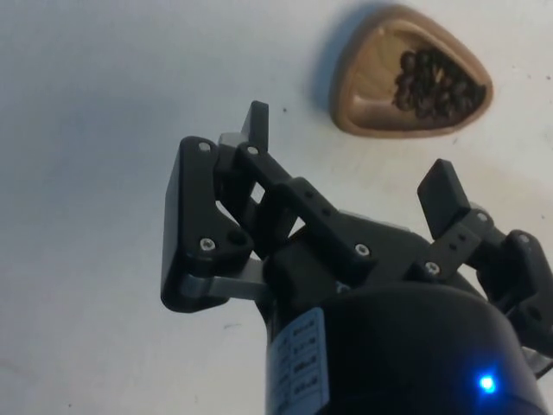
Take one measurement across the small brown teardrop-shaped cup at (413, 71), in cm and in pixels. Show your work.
Real size ≈ 8.5 cm
Opposite edges: (335, 71), (486, 71)
Size in pixels = 486 - 335 = 151 px
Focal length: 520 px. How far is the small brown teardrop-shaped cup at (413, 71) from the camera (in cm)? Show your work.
Distance = focal length · real size / size in pixels = 520 · 8.5 / 151 = 29.3 cm
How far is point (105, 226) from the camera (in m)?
0.40
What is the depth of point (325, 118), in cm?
33.9
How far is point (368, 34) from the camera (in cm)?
28.0
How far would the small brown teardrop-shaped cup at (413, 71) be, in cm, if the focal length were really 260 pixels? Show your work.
Distance = focal length · real size / size in pixels = 260 · 8.5 / 151 = 14.6 cm
